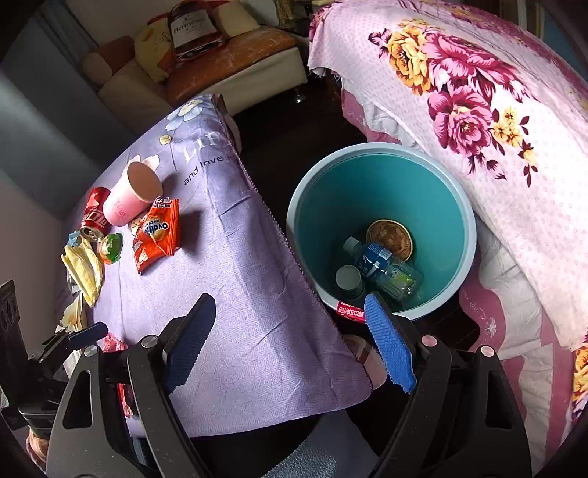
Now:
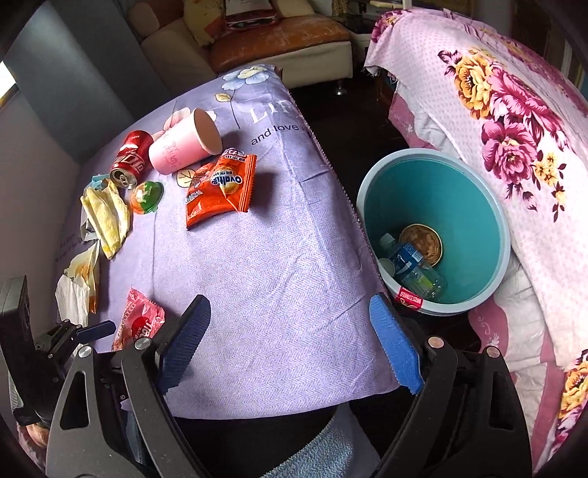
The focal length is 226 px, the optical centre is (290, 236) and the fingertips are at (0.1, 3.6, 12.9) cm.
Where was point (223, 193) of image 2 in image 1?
[154, 240]
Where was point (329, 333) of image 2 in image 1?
[254, 358]
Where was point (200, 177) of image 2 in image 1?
[141, 226]
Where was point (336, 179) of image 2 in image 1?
[261, 202]
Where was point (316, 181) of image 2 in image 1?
[236, 210]
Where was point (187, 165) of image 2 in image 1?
[137, 215]
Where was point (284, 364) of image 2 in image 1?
[222, 387]
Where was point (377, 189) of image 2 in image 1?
[321, 196]
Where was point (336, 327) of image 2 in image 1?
[259, 352]
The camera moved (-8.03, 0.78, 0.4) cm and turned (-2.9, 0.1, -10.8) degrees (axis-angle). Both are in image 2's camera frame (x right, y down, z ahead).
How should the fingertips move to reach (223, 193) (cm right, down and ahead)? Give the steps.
In image 1: (154, 240)
Lens distortion: too large to triangulate
Depth ≈ 20.5 cm
Right of the camera ≈ -6.3 cm
Down from the camera ≈ -4.1 cm
From the fingertips = (right, down, depth) - fingertips = (-6.3, -4.1, 20.5) - (0.1, 3.6, 12.9) = (-6.4, -7.7, 7.6) cm
Would closing now pinch that exact spot? no
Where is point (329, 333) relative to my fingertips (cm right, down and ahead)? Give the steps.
In image 1: (254, 358)
Lens distortion: too large to triangulate
Depth ≈ 16.9 cm
Right of the camera ≈ 3.2 cm
Down from the camera ≈ 7.8 cm
From the fingertips = (right, down, depth) - fingertips = (3.2, 7.8, 16.9) - (0.1, 3.6, 12.9) = (3.1, 4.2, 4.0) cm
Would closing now pinch that exact spot? no
